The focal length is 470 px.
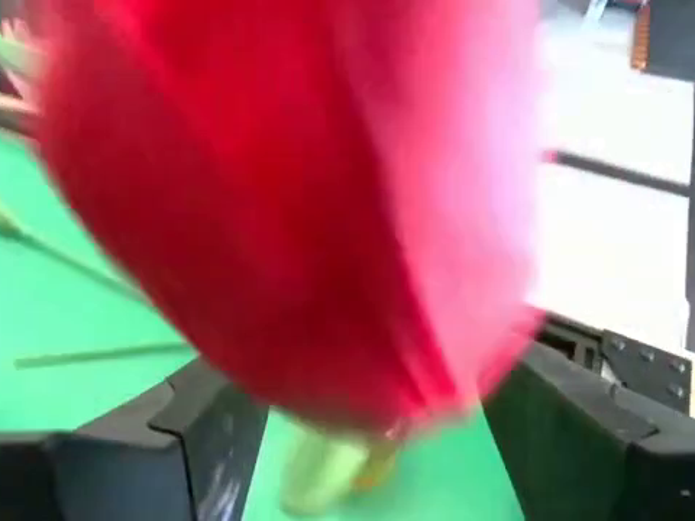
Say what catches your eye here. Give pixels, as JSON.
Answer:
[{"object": "red tulip", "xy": [298, 204]}]

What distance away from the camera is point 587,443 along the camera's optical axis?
67 mm

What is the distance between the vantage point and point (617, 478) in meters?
0.061

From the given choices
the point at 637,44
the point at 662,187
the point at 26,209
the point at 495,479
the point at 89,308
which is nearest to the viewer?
the point at 495,479

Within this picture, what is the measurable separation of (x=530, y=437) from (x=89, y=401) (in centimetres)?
34.6

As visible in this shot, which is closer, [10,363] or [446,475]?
[446,475]

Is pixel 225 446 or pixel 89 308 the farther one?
pixel 89 308

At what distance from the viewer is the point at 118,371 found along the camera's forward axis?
0.351 meters

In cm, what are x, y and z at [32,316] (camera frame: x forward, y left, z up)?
(37.9, 26.3, -4.6)

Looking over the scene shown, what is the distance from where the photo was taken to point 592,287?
1424mm

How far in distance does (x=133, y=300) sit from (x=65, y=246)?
0.098 meters

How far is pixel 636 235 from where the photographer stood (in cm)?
154.9

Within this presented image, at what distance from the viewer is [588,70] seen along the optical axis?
213.9 centimetres

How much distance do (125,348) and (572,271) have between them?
54.95 inches

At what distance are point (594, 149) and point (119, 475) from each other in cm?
205.7

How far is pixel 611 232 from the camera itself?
61.28 inches

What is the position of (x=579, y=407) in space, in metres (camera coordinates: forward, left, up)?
(0.068, -0.033, -0.021)

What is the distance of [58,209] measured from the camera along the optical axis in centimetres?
45.2
